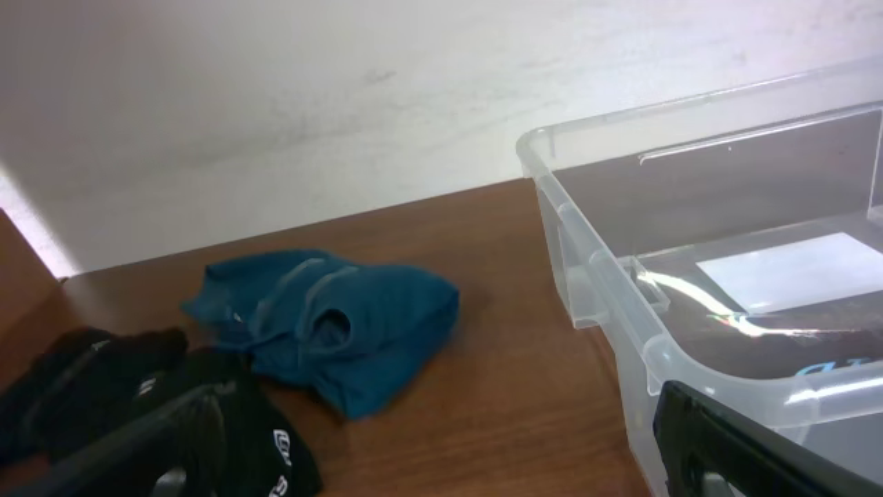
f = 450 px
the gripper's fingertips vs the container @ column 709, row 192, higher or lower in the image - Lower.
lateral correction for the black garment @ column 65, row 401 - Left.
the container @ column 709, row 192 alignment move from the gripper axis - Right by 22.9 centimeters and down by 5.2 centimeters.
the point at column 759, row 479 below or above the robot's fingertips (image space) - Below.
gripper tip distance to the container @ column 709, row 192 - 37.8 centimeters.
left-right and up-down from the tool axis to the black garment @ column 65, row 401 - Left by 29.9 centimeters and down by 19.0 centimeters.
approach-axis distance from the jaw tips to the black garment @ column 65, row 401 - 19.1 centimeters.
